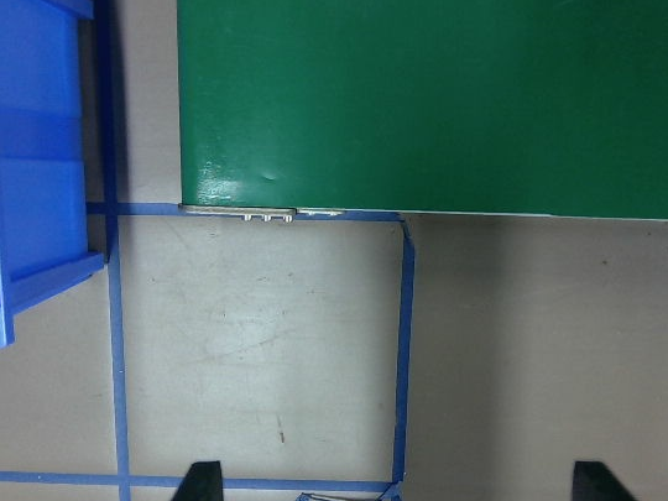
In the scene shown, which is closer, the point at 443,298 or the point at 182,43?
the point at 182,43

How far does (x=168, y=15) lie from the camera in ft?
1.453

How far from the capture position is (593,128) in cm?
37.9

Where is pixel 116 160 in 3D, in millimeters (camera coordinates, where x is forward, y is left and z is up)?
(462, 171, 71)

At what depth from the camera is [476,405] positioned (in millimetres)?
483

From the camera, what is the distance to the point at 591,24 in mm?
369

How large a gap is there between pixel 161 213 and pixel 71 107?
0.328 ft

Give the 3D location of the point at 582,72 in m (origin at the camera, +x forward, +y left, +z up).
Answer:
(0.374, -0.163, 0.117)

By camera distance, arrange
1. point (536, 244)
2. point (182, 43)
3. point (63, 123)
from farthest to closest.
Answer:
point (536, 244) > point (63, 123) > point (182, 43)

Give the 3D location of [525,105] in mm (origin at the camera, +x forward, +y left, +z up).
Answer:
(378, -127, 96)

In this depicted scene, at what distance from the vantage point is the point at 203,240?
18.48 inches

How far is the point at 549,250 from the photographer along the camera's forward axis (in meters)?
0.460

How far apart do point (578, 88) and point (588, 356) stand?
0.741 ft

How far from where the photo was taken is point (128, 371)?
1.606 feet

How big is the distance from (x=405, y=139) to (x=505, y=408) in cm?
25.2

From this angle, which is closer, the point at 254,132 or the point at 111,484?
the point at 254,132

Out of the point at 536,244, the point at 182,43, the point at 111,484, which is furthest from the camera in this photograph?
the point at 111,484

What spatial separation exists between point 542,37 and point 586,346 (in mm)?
253

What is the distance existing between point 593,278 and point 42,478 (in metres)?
0.503

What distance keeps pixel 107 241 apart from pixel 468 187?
11.41 inches

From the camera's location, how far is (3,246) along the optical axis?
0.340 metres

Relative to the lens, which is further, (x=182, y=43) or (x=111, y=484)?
(x=111, y=484)

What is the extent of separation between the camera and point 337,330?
477 mm
